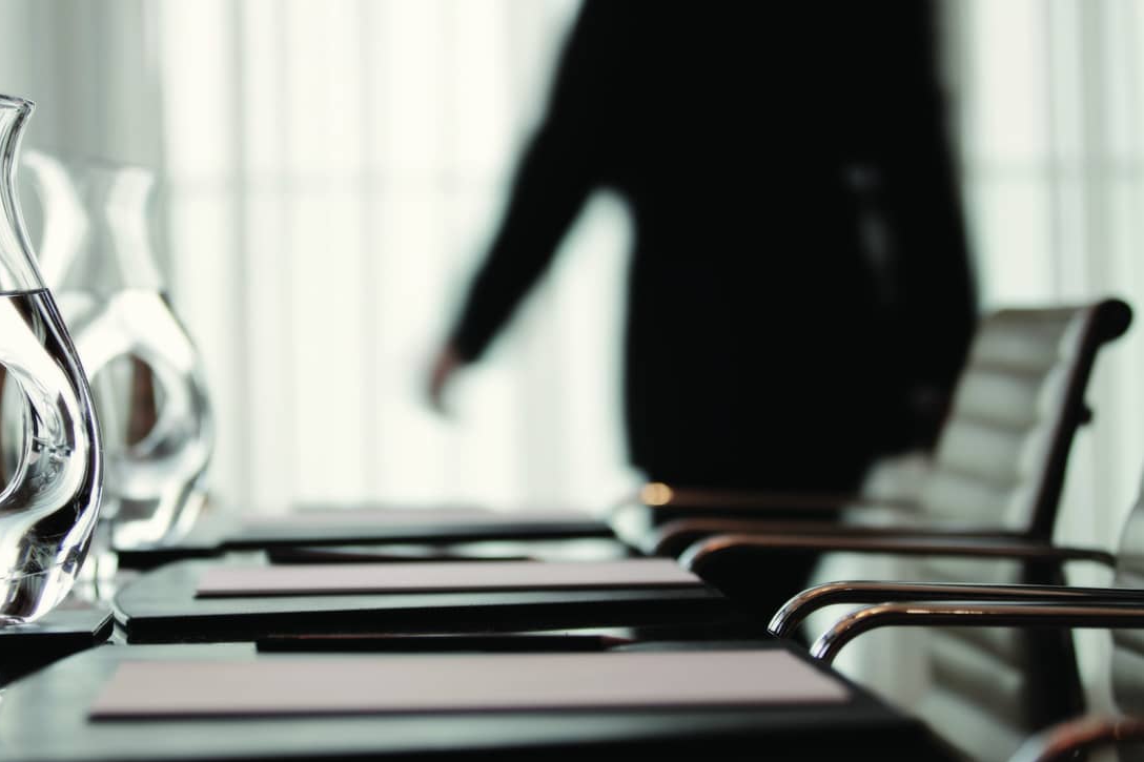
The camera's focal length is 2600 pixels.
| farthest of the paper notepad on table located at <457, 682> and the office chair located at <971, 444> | The office chair. |
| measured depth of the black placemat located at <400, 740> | 0.99m. |
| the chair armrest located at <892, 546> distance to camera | 1.93m. |
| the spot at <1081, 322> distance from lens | 2.17m. |
